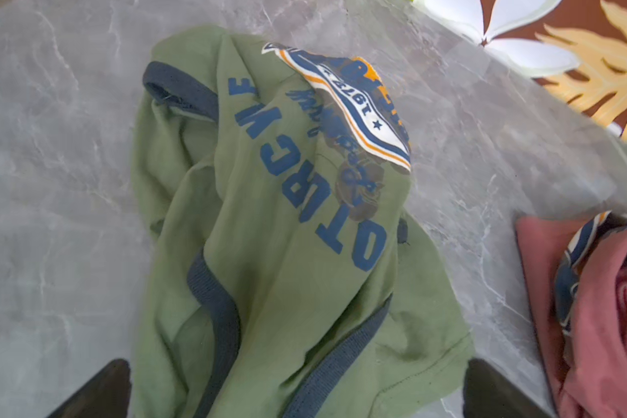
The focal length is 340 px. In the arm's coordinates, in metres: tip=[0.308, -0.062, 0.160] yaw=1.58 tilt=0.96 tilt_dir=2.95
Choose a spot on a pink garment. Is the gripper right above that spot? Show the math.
Pink garment: at (609, 392)
Where the gripper would land: (242, 380)
Offset right in the picture ≈ 0.256 m
Offset up in the picture ≈ -0.010 m
Picture right, in the arm's axes = (cos(yaw), sin(yaw)) = (cos(1.58), sin(1.58)) = (-0.009, 1.000)
Picture up, in the arm's axes = (-sin(yaw), cos(yaw)) = (-1.000, -0.009)
Move = offset right × picture right + offset up × picture up = 0.256 × (-0.009, 1.000) + (-0.010) × (-1.000, -0.009) = (0.008, 0.256) m
Goal = tip + move = (0.308, -0.062) + (0.008, 0.256) = (0.316, 0.194) m
Distance to move = √(0.008² + 0.256²) = 0.256 m
Lined up (within 0.02 m)? 0.256 ≥ 0.02, so no
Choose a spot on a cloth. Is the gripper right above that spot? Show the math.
Cloth: at (286, 359)
Where the gripper would land: (242, 380)
Offset right in the picture ≈ 0.023 m
Offset up in the picture ≈ 0.010 m
Picture right, in the arm's axes = (cos(yaw), sin(yaw)) = (cos(1.58), sin(1.58)) = (-0.009, 1.000)
Picture up, in the arm's axes = (-sin(yaw), cos(yaw)) = (-1.000, -0.009)
Move = offset right × picture right + offset up × picture up = 0.023 × (-0.009, 1.000) + 0.010 × (-1.000, -0.009) = (-0.010, 0.023) m
Goal = tip + move = (0.308, -0.062) + (-0.010, 0.023) = (0.298, -0.039) m
Distance to move = √((-0.010)² + 0.023²) = 0.025 m
Lined up (within 0.02 m)? 0.025 ≥ 0.02, so no
